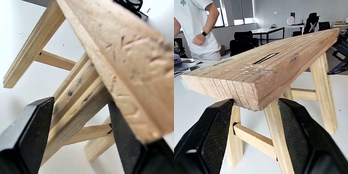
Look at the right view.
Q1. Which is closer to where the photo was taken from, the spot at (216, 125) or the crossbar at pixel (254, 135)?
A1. spot at (216, 125)

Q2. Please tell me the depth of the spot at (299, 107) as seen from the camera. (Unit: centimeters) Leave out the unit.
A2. 7.5

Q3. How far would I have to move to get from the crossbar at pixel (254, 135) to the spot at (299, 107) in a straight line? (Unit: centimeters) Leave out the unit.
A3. 12.1

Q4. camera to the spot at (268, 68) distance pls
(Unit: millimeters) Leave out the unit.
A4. 107

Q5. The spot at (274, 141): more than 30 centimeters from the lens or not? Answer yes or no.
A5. no

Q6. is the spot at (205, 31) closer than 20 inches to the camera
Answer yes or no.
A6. no

